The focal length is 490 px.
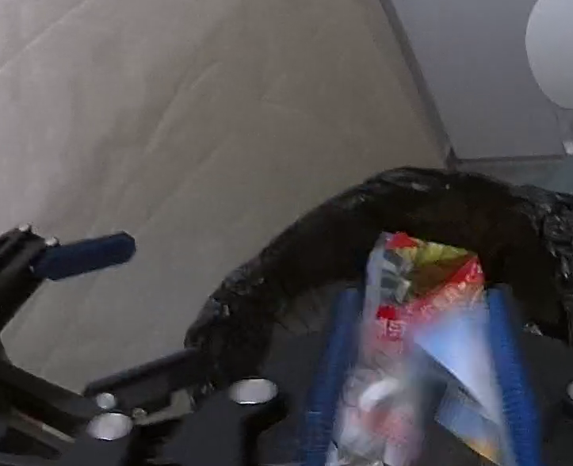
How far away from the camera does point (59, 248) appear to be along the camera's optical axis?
250 millimetres

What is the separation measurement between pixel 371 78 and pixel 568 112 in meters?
0.39

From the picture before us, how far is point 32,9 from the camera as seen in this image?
1.407 feet

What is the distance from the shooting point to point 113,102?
497mm

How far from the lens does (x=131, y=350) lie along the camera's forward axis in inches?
20.47

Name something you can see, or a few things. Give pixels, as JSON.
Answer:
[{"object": "wrapper", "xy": [462, 365]}]

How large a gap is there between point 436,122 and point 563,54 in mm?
796

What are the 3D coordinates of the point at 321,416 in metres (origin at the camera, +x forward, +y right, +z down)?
(0.086, 0.005, 0.034)

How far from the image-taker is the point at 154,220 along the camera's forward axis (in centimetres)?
54.2

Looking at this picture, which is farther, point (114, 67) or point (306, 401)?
point (114, 67)

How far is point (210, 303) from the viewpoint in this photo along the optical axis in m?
0.33

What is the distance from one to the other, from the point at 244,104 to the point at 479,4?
79.3 cm

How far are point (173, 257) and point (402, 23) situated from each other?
997 millimetres

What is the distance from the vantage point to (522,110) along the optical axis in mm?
1259

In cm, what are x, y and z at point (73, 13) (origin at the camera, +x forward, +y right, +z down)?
(46.0, -24.7, -22.4)

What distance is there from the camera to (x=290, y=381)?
0.10 m

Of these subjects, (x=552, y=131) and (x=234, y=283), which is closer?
(x=234, y=283)
